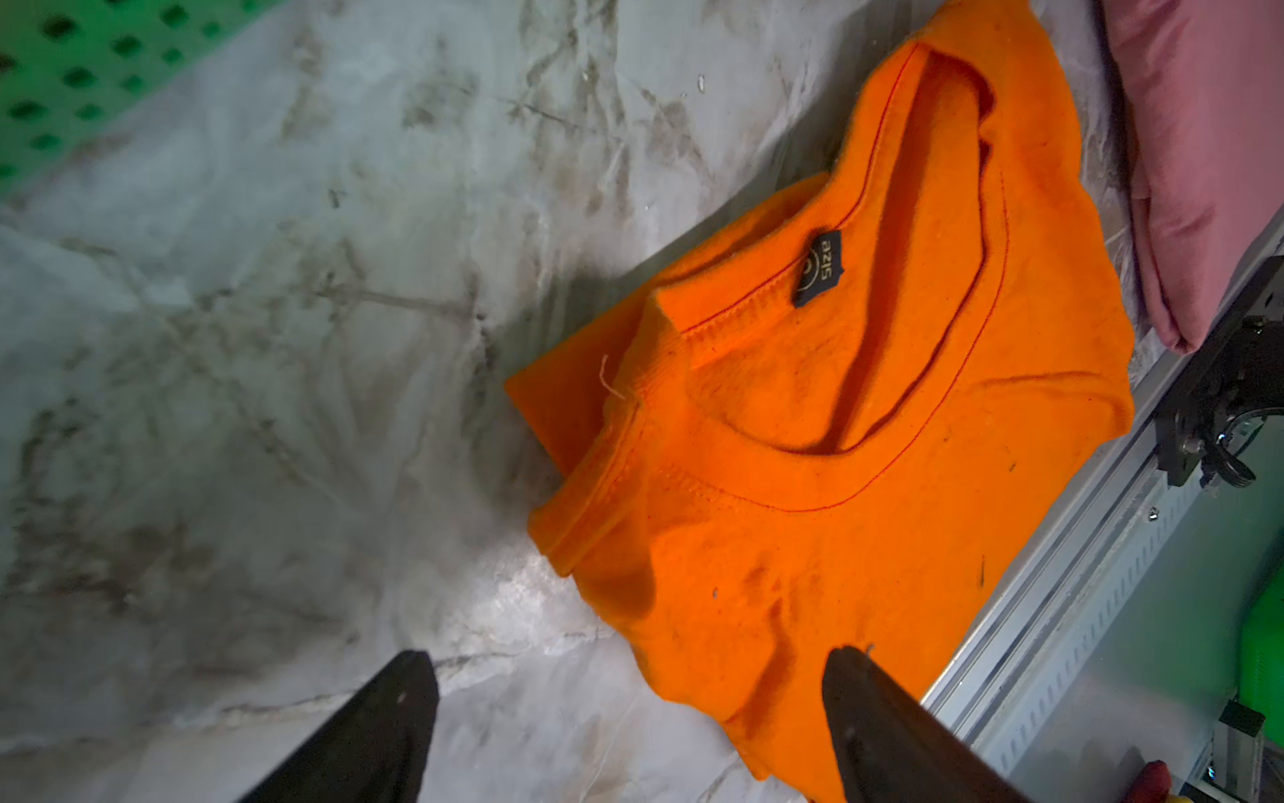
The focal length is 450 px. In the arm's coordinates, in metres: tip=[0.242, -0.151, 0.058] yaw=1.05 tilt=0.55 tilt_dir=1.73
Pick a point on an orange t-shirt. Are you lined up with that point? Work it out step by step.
Orange t-shirt: at (818, 464)
Where the gripper would land: (569, 573)
Gap right in the image ≈ 0.075 m
Gap up in the image ≈ 0.029 m
Image right, in the arm's axes = (cos(yaw), sin(yaw)) = (cos(1.05), sin(1.05)) = (0.498, 0.867)
Image up, in the arm's axes = (-sin(yaw), cos(yaw)) = (-0.867, 0.498)
Move = gap right * image right + gap up * image up = 0.075 * (0.498, 0.867) + 0.029 * (-0.867, 0.498) = (0.012, 0.079) m
Target = tip + move = (0.242, -0.151) + (0.012, 0.079) = (0.254, -0.072) m
Length of the move = sqrt(0.012^2 + 0.079^2) = 0.080 m
Lined up (within 0.02 m)? 0.080 >= 0.02, so no
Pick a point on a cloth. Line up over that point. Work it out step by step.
Cloth: at (1157, 31)
Where the gripper would land: (569, 573)
Gap right in the image ≈ 0.257 m
Gap up in the image ≈ 0.190 m
Image right, in the arm's axes = (cos(yaw), sin(yaw)) = (cos(1.05), sin(1.05)) = (0.498, 0.867)
Image up, in the arm's axes = (-sin(yaw), cos(yaw)) = (-0.867, 0.498)
Move = gap right * image right + gap up * image up = 0.257 * (0.498, 0.867) + 0.190 * (-0.867, 0.498) = (-0.037, 0.317) m
Target = tip + move = (0.242, -0.151) + (-0.037, 0.317) = (0.205, 0.166) m
Length of the move = sqrt((-0.037)^2 + 0.317^2) = 0.319 m
Lined up to begin with (within 0.02 m)? 0.319 >= 0.02, so no
